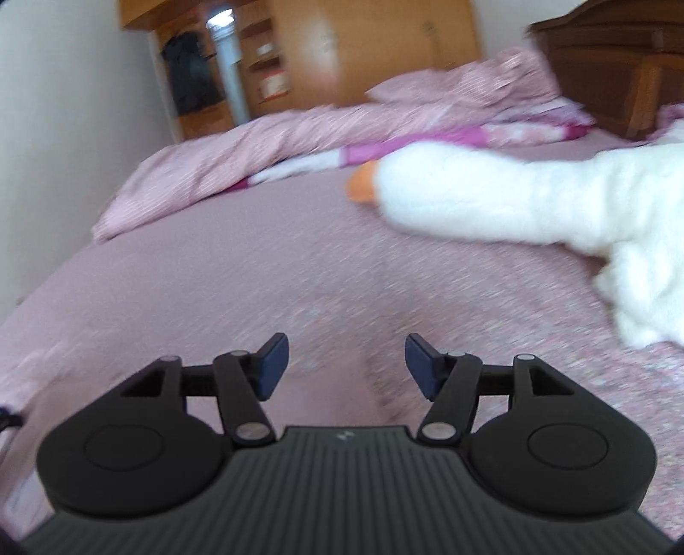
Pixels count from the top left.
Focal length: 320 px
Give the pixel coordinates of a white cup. I don't see any white cup in this image.
